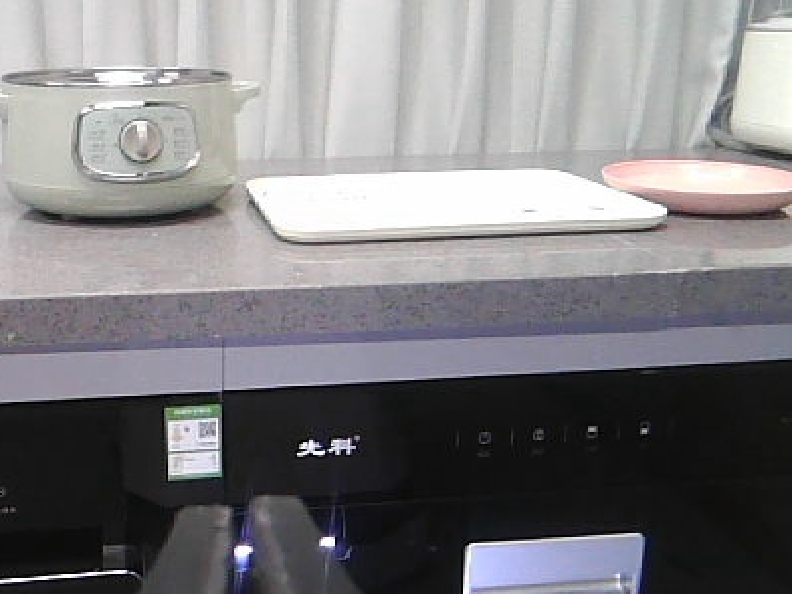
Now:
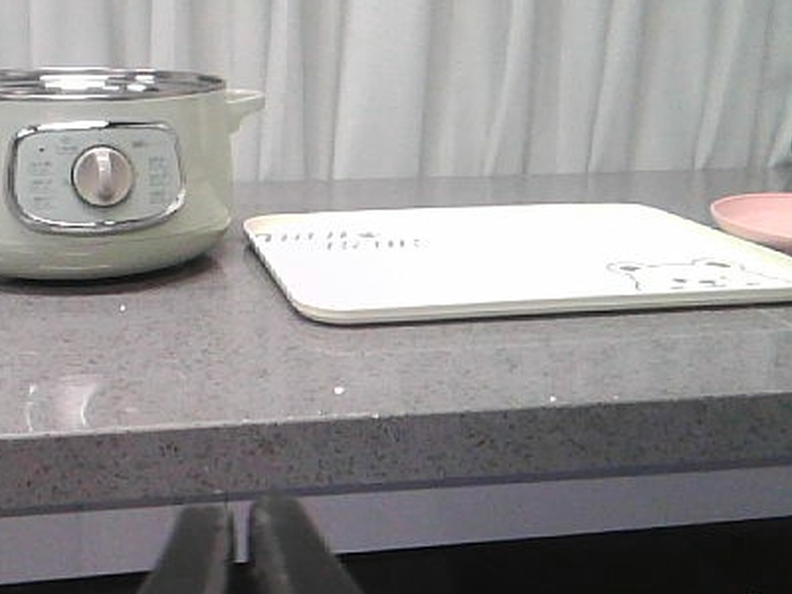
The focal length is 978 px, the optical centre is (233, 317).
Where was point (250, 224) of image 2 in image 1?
[251, 185]
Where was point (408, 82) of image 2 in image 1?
[385, 78]
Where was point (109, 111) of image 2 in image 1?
[145, 95]
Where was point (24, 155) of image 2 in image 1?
[86, 126]
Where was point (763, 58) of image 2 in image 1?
[680, 58]
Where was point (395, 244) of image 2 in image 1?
[359, 197]
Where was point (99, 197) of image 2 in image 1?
[138, 155]
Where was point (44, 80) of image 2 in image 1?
[97, 76]
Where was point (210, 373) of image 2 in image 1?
[214, 267]
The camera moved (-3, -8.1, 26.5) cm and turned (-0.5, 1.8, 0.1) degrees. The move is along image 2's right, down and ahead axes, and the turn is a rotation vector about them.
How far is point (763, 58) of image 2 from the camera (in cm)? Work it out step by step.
Same point in image 1: (680, 58)
Lens distortion: small
Corrected for the turn = (680, 58) rotated by (0.5, -1.8, -0.1) degrees = (644, 52)
Parallax in x = 644 - 763 = -119 px
Pixels from centre = 644 - 233 = 411 px
Depth = (focal length · move right - pixels from centre · move ahead) / parallax = (978 · (-3) - 411 · 26.5) / (-119) = (-2934 - 10891.5) / (-119) = -13825.5 / (-119) = 116.2 cm
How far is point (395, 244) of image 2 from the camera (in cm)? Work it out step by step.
Same point in image 1: (359, 197)
Lens distortion: small
Corrected for the turn = (359, 197) rotated by (0.5, -1.8, -0.1) degrees = (328, 189)
Parallax in x = 328 - 395 = -67 px
Pixels from centre = 328 - 233 = 95 px
Depth = (focal length · move right - pixels from centre · move ahead) / parallax = (978 · (-3) - 95 · 26.5) / (-67) = (-2934 - 2517.5) / (-67) = -5451.5 / (-67) = 81.4 cm
